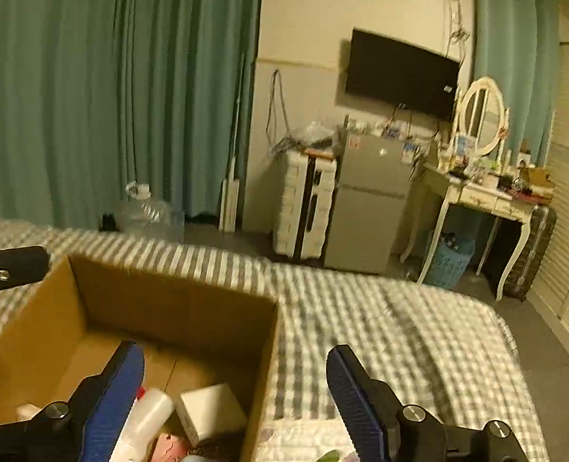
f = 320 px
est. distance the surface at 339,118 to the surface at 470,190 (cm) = 87.7
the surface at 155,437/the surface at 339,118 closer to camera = surface at 155,437
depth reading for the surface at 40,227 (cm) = 46.6
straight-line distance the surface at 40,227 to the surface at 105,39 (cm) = 168.5
